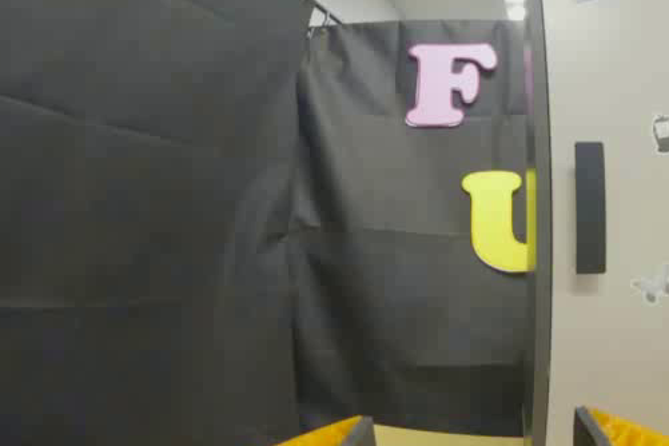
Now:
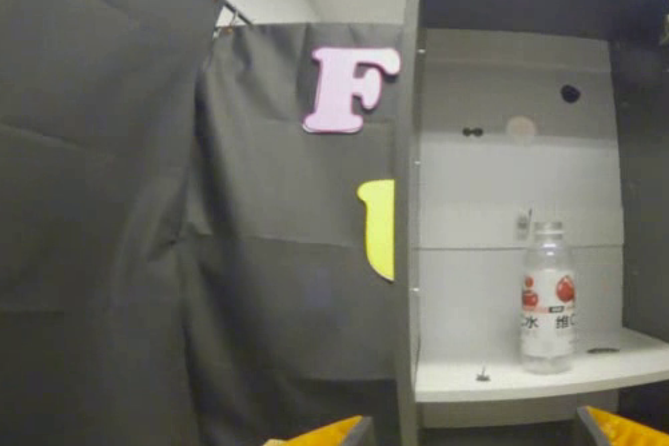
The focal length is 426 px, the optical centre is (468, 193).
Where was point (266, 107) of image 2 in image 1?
[368, 103]
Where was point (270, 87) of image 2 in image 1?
[370, 84]
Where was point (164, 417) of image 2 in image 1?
[266, 403]
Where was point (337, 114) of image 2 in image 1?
[438, 108]
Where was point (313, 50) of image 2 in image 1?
[409, 47]
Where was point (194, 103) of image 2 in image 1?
[296, 101]
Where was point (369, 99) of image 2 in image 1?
[468, 93]
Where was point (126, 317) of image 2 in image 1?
[234, 307]
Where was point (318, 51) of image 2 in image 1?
[414, 48]
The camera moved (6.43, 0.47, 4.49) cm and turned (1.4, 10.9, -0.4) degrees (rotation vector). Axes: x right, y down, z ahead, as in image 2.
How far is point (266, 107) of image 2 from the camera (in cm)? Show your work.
Match in image 1: (368, 103)
Lens distortion: too large to triangulate
Depth by eye ≈ 120.7 cm
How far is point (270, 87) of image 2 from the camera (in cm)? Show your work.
Match in image 1: (370, 84)
Lens distortion: too large to triangulate
Depth by eye ≈ 123.6 cm
